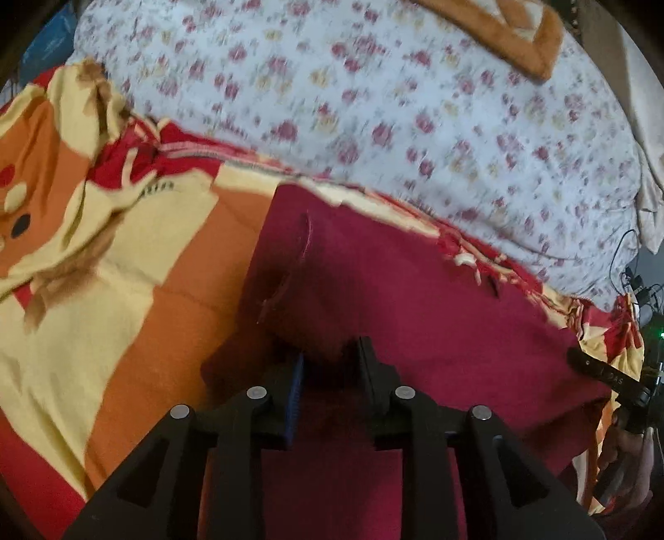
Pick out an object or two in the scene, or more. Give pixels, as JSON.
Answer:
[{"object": "orange checked cushion", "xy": [518, 37]}, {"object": "maroon garment", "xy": [415, 299]}]

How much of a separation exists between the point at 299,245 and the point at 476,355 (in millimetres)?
146

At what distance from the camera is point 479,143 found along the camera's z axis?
27.4cm

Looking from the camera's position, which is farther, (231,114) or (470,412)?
(231,114)

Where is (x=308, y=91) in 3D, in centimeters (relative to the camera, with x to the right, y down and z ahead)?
(-2.8, -22.3, 24.4)

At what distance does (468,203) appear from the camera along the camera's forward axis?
0.986ft

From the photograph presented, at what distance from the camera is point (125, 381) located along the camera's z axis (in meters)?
0.10

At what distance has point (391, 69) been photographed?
239 millimetres

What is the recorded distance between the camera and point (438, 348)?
153 mm

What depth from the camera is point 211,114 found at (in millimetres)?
247

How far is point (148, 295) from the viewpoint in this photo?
129 mm

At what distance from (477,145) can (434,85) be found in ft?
0.33

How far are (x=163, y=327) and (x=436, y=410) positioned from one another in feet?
0.47

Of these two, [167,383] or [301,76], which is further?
[301,76]

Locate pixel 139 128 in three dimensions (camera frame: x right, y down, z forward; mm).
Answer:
(-258, -201, 223)

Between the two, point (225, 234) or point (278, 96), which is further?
point (278, 96)

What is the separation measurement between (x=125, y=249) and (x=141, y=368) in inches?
3.41

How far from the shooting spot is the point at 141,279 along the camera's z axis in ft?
0.43
